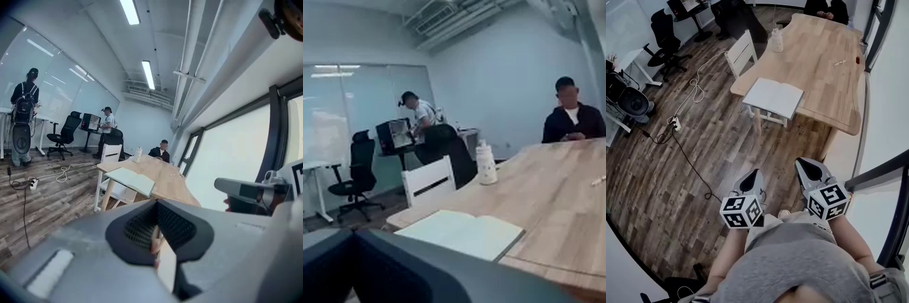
viewer distance to pixel (x=499, y=14)	11.3ft
the notebook at (x=463, y=232) depth value	1.9ft
depth of pixel (x=432, y=22)	12.0ft
sensor-to-pixel (x=523, y=145) distance	12.7ft
excess range of pixel (x=310, y=148) relative to pixel (x=538, y=164)	4.2ft
